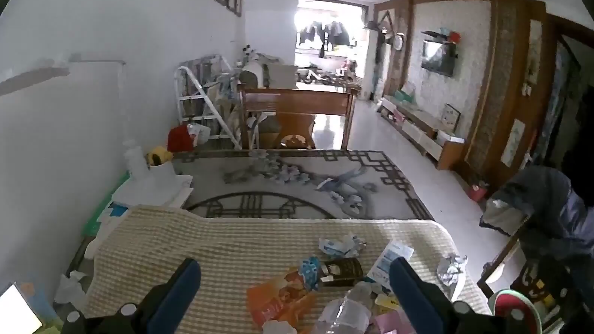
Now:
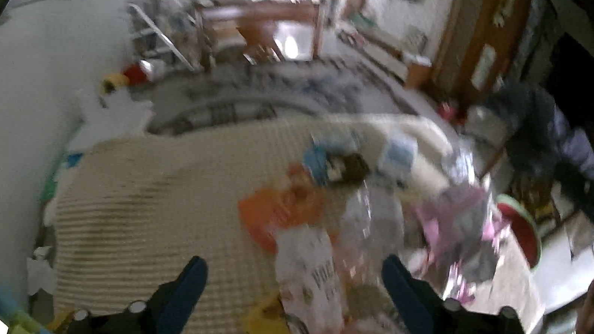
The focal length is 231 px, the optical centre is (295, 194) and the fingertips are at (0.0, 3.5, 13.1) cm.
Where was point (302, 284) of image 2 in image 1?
out of view
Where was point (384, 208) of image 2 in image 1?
[351, 318]
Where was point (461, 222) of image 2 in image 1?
out of view
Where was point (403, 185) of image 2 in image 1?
[386, 291]
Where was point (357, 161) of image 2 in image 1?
[352, 265]
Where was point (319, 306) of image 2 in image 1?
out of view
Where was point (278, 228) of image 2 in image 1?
[271, 315]
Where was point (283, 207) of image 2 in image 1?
[279, 301]
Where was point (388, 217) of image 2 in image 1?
[352, 325]
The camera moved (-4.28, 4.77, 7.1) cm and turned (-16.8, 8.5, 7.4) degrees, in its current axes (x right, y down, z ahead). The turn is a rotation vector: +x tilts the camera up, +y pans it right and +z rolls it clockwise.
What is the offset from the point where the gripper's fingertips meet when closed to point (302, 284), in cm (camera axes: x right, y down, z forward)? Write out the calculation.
In image 1: out of view, so can't triangulate
Estimated depth: about 13.9 cm
Right of the camera: about 0.5 cm
Down from the camera: about 5.7 cm
From the fingertips = (right, down, depth) - fingertips = (0.5, 5.7, 13.9) - (0.0, 3.5, 13.1) = (0.5, 2.2, 0.8) cm
Would the fingertips close on that exact spot? no
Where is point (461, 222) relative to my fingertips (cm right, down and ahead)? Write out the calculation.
In image 1: out of view, so can't triangulate
Estimated depth: about 18.0 cm
Right of the camera: about 16.2 cm
Down from the camera: about 2.7 cm
From the fingertips = (right, down, depth) - fingertips = (16.2, 2.7, 18.0) - (0.0, 3.5, 13.1) = (16.2, -0.8, 4.9) cm
Would the fingertips close on that exact spot? no
